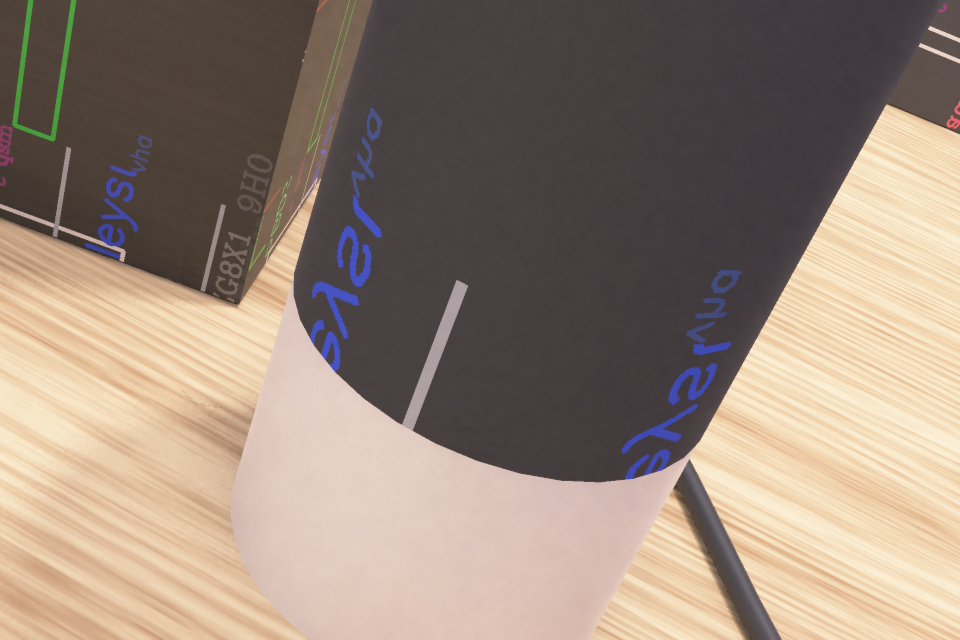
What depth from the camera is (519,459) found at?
0.142 metres

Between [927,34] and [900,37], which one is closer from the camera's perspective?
[900,37]

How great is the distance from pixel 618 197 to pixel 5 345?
11.4cm

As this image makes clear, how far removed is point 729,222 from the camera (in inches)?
5.00

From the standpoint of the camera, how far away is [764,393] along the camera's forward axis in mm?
256

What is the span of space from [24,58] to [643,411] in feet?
0.408

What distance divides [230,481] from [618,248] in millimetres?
84

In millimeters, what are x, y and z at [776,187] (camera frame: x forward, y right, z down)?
(127, 31, -14)

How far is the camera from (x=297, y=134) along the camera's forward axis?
0.216 metres

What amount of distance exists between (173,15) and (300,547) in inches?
3.50

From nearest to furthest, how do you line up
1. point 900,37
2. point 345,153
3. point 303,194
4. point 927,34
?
point 900,37
point 345,153
point 303,194
point 927,34

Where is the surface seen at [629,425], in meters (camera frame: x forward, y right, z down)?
(0.142, 0.017, 0.012)

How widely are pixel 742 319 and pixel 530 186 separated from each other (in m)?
0.032

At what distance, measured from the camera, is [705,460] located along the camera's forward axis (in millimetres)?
229

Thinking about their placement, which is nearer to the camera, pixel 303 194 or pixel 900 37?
pixel 900 37

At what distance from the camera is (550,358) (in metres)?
0.134

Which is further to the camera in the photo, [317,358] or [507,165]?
[317,358]

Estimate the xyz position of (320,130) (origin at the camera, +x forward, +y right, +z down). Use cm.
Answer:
(24.2, -3.2, -3.8)

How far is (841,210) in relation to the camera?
0.354 meters

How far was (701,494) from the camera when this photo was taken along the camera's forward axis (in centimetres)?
21.3

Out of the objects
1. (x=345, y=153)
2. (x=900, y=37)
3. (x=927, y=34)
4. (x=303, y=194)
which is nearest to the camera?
(x=900, y=37)

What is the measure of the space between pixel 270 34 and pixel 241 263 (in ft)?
0.140

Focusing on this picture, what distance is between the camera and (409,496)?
0.148 meters
